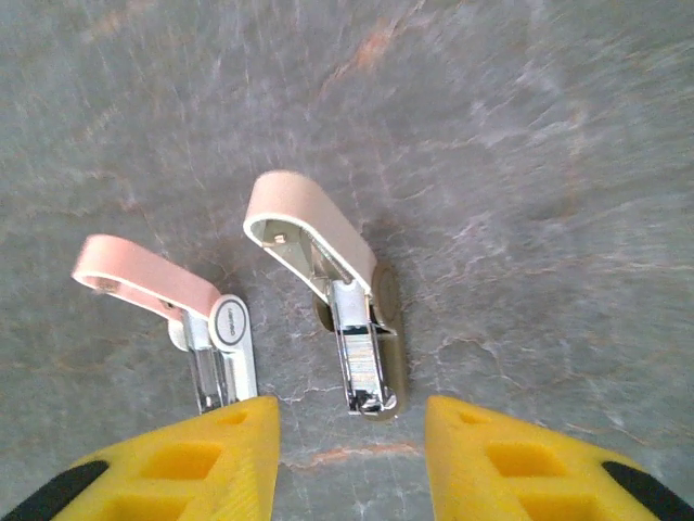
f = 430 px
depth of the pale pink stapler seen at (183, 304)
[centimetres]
~17.3 centimetres
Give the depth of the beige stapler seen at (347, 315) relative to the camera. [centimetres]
~16.1 centimetres
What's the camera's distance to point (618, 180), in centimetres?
~14.2 centimetres
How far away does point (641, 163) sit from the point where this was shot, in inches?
~5.5 inches
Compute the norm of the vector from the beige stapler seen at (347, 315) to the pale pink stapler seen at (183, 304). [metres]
~0.068 metres
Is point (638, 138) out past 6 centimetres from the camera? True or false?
True
